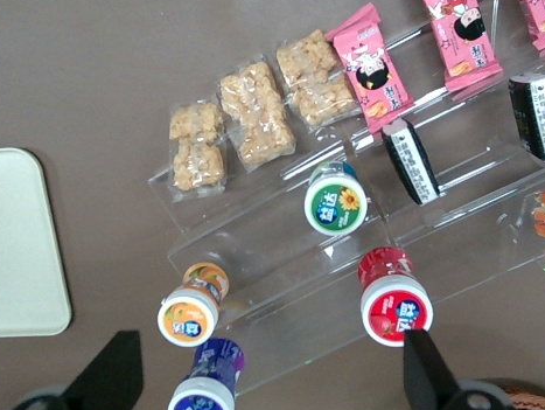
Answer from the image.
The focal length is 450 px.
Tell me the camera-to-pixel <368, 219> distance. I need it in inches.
around 21.9 inches
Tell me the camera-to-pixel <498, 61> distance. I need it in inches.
around 19.2 inches
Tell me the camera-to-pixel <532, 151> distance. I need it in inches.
around 15.8 inches
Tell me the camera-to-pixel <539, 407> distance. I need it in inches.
around 21.7 inches
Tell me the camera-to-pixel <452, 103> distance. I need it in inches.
around 20.1 inches
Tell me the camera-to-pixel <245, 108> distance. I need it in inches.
around 20.0 inches
